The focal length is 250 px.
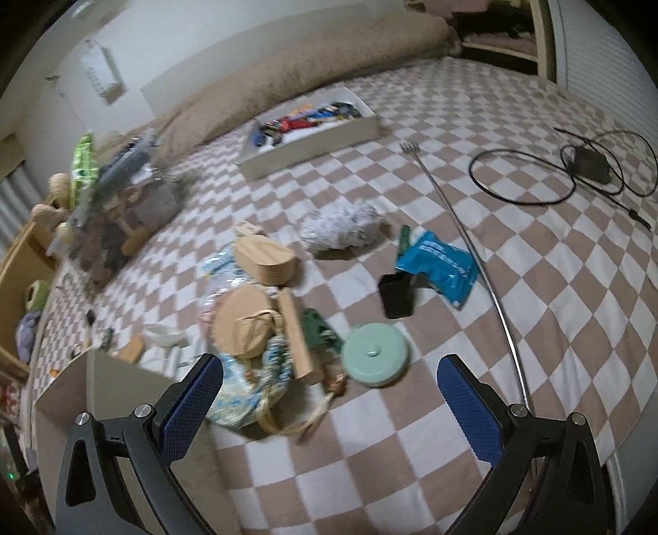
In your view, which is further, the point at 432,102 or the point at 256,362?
the point at 432,102

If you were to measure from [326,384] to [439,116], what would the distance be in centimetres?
51.9

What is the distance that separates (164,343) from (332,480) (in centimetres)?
22.0

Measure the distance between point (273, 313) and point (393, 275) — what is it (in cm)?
10.4

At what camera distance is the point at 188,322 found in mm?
277

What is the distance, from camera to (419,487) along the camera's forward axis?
0.116 metres

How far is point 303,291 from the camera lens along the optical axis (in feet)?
0.822

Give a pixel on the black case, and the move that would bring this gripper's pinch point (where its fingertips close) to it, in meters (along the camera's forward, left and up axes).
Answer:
(396, 295), offset (0.068, -0.050, 0.027)

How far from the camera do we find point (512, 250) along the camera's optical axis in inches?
7.81

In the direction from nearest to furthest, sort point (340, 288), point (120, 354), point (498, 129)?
point (340, 288)
point (120, 354)
point (498, 129)

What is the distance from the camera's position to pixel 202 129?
2.402 ft

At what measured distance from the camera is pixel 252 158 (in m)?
0.406

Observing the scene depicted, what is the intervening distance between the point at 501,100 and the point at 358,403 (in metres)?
0.703

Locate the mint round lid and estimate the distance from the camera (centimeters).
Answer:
[375, 354], 17.7 centimeters

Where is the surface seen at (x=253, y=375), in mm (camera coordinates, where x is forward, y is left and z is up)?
(198, 66, -78)

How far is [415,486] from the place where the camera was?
11.7 centimetres

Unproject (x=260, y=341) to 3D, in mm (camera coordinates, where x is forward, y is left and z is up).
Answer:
(200, 59, -48)

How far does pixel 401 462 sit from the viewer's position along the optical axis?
130 millimetres

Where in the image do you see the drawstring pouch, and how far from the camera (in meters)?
(251, 371), 0.198 meters

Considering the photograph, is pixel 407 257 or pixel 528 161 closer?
pixel 407 257
